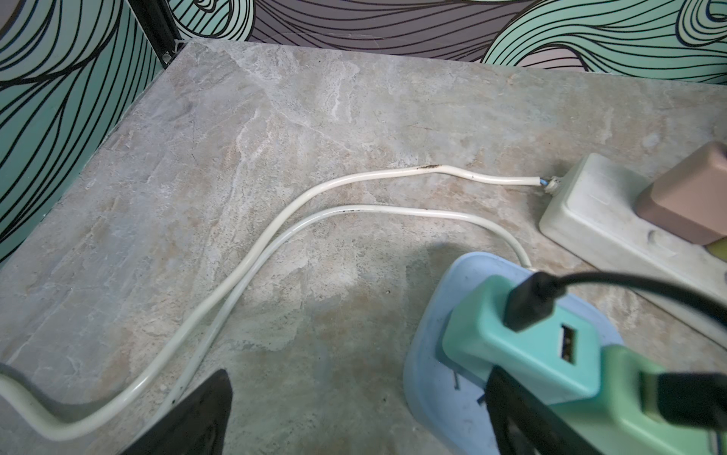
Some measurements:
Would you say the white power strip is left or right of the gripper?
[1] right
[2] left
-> [1]
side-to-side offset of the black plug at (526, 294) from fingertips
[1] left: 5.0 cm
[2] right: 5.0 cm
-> [2]
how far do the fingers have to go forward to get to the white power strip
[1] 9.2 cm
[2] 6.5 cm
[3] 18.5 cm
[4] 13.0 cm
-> [1]
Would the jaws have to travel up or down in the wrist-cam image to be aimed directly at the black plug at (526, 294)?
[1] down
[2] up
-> [2]
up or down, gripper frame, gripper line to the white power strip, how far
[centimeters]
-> up: 1.8 cm
